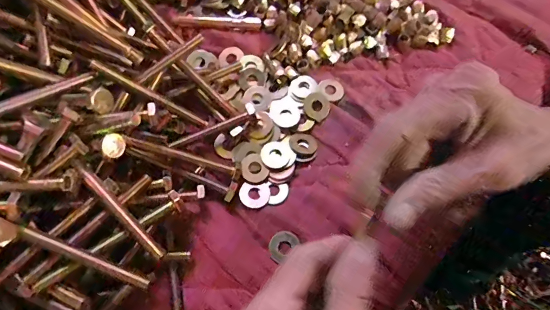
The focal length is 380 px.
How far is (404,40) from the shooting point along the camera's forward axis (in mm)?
366

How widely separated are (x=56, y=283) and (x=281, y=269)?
0.153 m

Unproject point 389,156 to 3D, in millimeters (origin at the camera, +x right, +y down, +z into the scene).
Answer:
(61, 1, 203)

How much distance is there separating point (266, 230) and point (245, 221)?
0.018 meters

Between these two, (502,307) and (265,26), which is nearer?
(265,26)

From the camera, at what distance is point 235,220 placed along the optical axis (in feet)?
1.015

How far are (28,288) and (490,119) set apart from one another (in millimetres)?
289

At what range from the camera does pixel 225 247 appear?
30.2 centimetres

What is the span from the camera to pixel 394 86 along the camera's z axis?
362 mm

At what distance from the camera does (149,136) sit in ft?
1.025

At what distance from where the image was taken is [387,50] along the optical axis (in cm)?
36.6

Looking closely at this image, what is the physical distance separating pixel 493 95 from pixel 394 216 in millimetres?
82

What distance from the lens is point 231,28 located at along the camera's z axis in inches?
14.61

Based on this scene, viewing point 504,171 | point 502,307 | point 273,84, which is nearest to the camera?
point 504,171

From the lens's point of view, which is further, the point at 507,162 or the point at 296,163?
the point at 296,163

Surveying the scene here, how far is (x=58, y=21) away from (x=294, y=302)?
0.251 meters

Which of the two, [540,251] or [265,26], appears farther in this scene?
[540,251]

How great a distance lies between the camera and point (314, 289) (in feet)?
0.683

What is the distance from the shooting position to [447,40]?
36.9 centimetres

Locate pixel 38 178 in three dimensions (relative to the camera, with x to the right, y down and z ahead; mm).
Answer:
(-156, 15, 252)

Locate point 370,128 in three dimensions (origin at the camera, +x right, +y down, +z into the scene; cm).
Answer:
(8.5, -2.4, 34.2)

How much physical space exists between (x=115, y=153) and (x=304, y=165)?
0.149 meters

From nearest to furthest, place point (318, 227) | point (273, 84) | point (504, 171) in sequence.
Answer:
point (504, 171) < point (318, 227) < point (273, 84)
